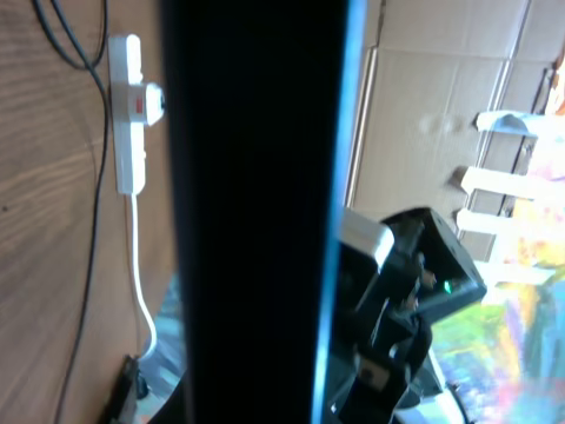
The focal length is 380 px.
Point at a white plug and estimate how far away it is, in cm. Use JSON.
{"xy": [138, 104], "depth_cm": 47.5}
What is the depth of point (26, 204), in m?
0.31
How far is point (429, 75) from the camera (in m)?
0.87
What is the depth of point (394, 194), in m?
0.98
